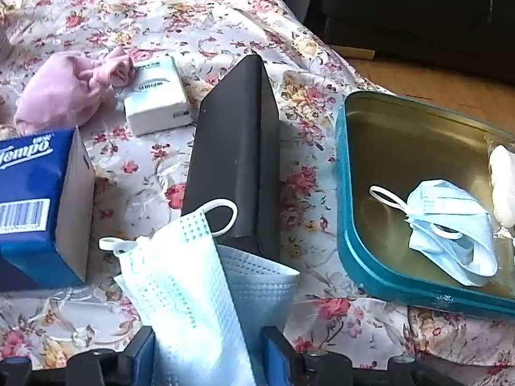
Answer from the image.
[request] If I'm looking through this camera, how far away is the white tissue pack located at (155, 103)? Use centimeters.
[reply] 29.4 cm
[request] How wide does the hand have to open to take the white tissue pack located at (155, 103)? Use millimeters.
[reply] 48 mm
